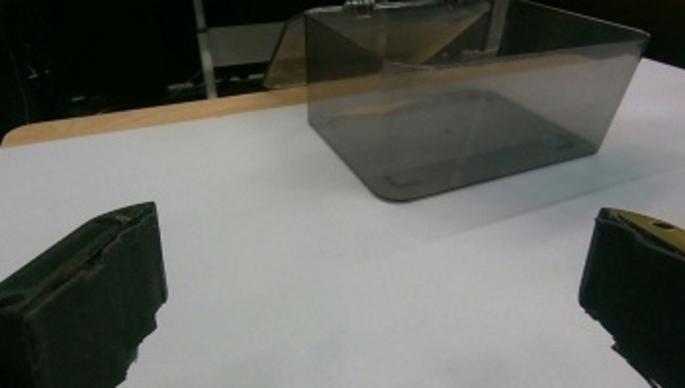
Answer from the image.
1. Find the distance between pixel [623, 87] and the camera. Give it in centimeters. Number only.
34.1
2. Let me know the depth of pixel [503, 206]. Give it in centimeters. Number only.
30.7
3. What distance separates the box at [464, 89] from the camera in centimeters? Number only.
27.2
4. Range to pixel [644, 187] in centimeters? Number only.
33.8
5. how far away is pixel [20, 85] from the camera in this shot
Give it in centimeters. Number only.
122.0
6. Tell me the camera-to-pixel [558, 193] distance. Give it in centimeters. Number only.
32.6
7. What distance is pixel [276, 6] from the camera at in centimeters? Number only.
179.4
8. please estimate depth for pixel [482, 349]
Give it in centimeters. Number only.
20.8
